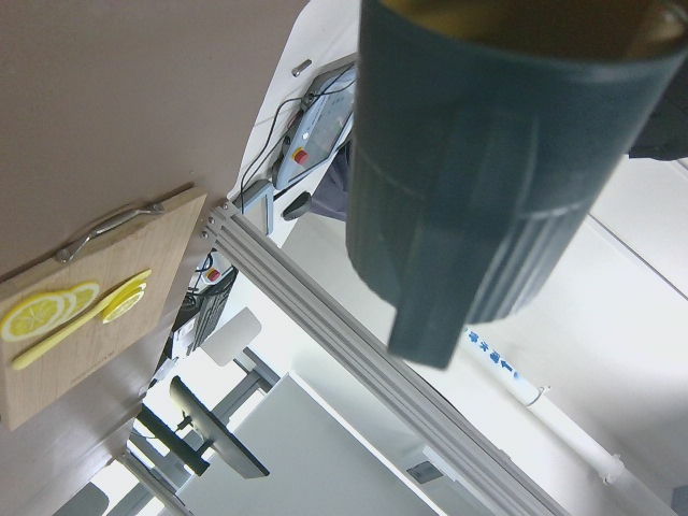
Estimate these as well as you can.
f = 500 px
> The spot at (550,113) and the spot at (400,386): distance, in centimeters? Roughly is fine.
Roughly 56 centimeters.
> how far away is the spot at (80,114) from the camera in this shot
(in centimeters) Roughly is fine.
Roughly 34 centimeters.
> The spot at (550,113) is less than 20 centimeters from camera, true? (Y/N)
Y.
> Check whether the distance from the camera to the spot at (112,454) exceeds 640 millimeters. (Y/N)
Y.
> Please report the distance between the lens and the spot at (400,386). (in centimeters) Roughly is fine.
Roughly 63 centimeters.
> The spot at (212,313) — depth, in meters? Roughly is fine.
Roughly 1.50 meters.
